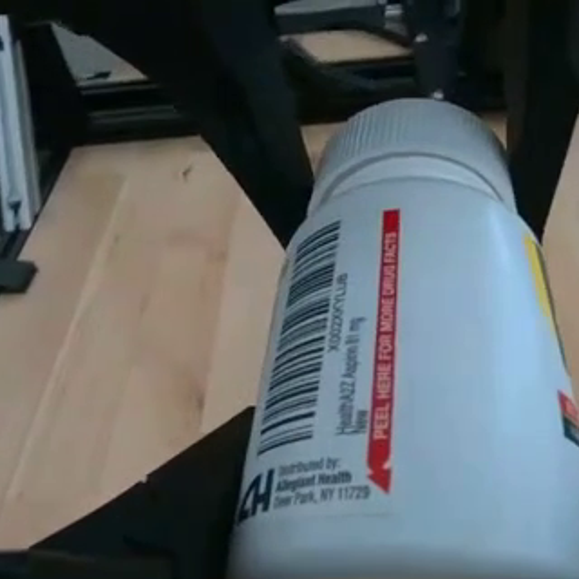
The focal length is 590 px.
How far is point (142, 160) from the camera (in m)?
0.473
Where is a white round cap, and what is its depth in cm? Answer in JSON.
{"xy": [409, 127], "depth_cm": 11.0}
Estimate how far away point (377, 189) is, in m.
0.098
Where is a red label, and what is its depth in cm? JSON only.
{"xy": [389, 243], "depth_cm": 8.9}
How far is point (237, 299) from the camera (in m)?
0.360
